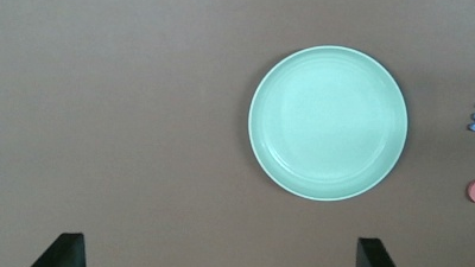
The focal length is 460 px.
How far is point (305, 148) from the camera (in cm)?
60.6
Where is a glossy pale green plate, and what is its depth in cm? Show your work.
Position in the image: (327, 110)
Endpoints: (249, 123), (406, 123)
Apparent span = 406 - 249 = 157 px
Physical span ~ 19.7 cm
Distance = focal length * physical span / apparent span = 460 * 19.7 / 157 = 57.7 cm
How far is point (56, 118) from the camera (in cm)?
63.0
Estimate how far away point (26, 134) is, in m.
0.635
